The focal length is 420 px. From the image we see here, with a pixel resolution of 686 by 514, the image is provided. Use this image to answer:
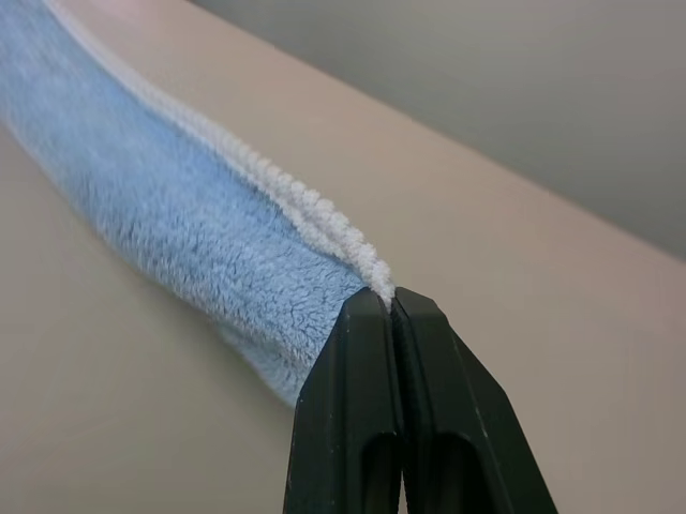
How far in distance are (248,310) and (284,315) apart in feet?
0.04

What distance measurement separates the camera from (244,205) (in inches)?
4.64

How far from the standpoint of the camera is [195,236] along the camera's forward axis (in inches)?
4.74

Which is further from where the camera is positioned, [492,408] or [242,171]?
[242,171]

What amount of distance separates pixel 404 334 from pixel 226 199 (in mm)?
71

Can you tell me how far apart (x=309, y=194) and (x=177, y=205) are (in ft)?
0.14

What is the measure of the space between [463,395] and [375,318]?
0.069 ft

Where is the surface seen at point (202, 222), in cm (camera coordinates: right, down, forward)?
(-3.9, -1.0, 12.1)

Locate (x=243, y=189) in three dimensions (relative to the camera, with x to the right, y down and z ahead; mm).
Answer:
(-26, -19, 119)

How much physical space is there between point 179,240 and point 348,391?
7.9 cm

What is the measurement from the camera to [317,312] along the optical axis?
0.10 metres

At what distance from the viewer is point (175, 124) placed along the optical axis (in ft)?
0.46

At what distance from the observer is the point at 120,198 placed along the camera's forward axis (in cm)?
13.1

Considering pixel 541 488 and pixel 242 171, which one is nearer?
pixel 541 488

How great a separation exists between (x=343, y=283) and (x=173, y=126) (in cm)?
8.6

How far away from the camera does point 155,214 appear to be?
0.13m

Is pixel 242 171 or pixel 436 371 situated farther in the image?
pixel 242 171

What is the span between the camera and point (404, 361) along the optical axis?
70mm

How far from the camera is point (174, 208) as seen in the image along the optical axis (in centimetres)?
12.6

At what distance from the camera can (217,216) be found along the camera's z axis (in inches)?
4.73

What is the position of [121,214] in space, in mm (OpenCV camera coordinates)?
(-67, -13, 130)
